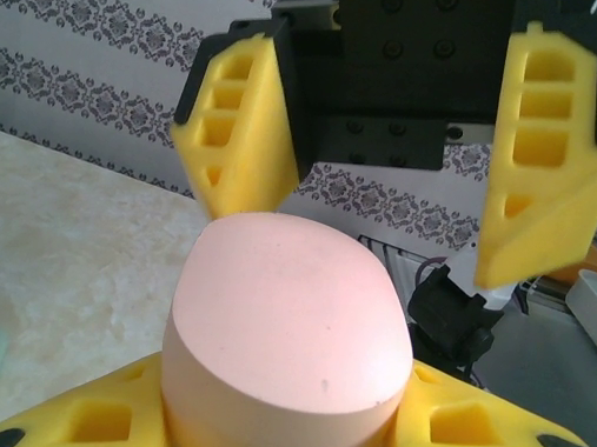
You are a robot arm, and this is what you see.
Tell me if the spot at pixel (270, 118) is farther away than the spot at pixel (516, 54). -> yes
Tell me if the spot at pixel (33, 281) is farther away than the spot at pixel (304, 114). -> yes
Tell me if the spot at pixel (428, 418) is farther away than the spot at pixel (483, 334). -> no
